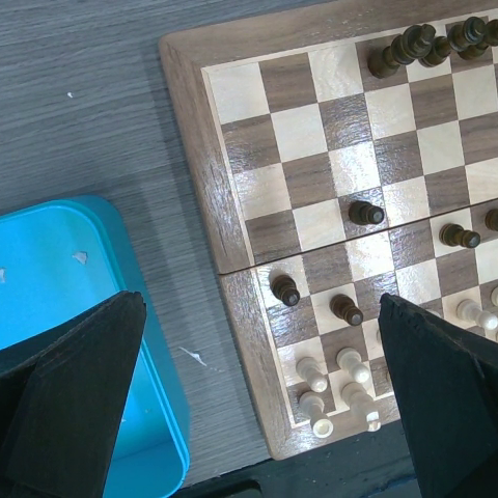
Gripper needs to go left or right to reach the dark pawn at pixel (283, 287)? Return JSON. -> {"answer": "right"}
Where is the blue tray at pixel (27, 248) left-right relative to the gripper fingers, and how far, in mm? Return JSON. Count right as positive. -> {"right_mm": -148}
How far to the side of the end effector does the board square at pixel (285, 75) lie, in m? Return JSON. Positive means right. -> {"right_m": 0.014}
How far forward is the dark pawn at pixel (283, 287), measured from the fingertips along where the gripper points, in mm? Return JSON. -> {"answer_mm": 59}
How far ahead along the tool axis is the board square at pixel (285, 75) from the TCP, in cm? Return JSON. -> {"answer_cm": 15.3}
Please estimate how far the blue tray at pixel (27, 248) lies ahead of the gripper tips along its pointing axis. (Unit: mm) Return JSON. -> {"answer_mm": 83}
